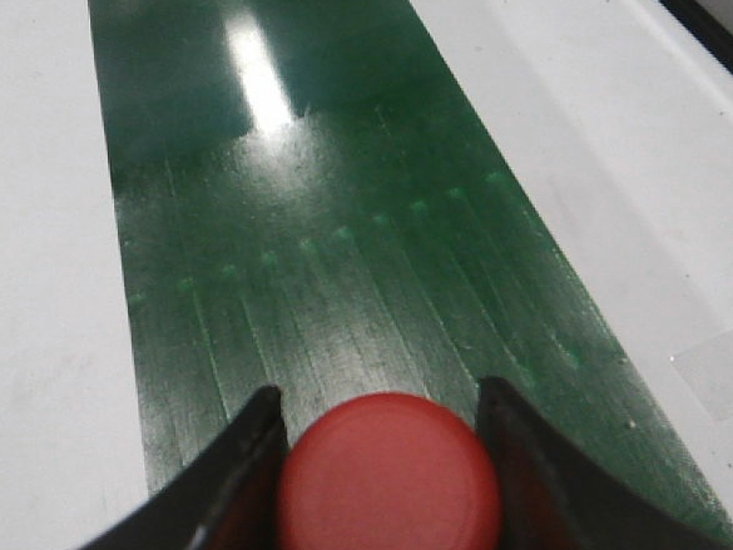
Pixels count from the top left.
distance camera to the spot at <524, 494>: 0.084 m.
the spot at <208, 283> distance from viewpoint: 0.217 m.
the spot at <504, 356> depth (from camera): 0.191 m.
